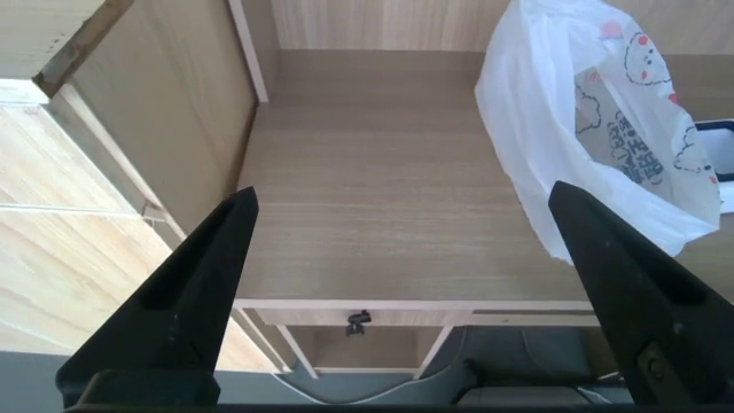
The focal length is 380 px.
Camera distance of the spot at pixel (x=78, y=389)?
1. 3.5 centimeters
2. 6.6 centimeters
2

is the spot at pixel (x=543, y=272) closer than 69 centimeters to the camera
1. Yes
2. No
1

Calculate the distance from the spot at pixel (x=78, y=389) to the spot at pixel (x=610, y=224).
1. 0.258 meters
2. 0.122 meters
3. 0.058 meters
2

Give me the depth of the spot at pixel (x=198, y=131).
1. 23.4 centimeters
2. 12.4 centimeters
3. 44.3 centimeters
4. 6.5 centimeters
3

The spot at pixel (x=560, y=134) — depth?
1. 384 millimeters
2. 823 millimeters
1

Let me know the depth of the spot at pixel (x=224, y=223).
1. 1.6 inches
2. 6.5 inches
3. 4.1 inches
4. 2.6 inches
3

